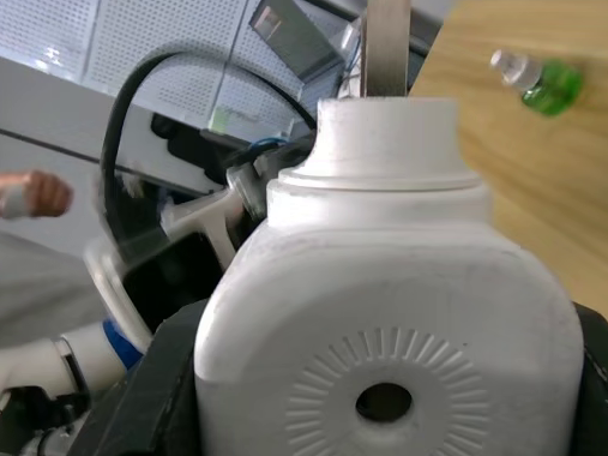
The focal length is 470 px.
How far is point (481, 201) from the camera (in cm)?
6.9
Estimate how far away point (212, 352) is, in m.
0.07
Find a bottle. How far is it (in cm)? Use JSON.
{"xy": [548, 84], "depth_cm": 40.1}
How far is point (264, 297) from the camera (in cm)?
6.4
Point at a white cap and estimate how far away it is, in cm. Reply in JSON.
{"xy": [522, 72], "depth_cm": 39.5}
